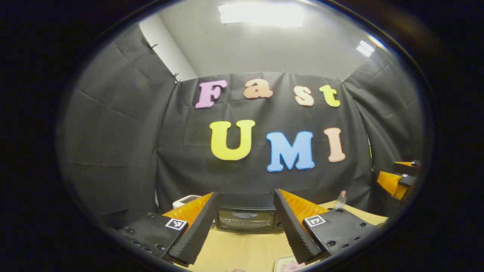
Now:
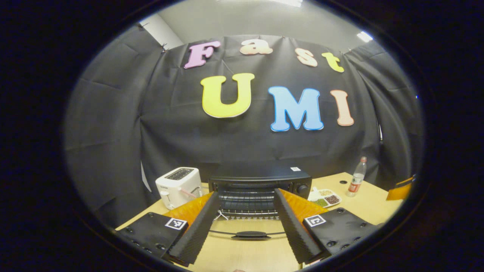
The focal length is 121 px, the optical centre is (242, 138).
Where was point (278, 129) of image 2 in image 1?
[273, 170]
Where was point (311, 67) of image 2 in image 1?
[307, 107]
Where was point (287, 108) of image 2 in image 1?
[282, 151]
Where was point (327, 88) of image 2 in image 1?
[321, 128]
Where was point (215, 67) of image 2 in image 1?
[222, 110]
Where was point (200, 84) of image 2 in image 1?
[209, 128]
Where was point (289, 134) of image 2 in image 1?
[283, 173]
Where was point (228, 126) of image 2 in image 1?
[232, 166]
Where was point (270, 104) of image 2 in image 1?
[268, 148]
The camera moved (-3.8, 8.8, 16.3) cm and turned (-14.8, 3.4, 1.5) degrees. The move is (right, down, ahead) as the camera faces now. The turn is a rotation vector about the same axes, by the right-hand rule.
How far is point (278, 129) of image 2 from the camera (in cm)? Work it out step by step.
In image 1: (273, 170)
Lens distortion: too large to triangulate
Depth by eye ≈ 69.0 cm
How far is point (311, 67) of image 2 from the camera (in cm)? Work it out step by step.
In image 1: (307, 107)
Lens distortion: too large to triangulate
Depth by eye ≈ 66.5 cm
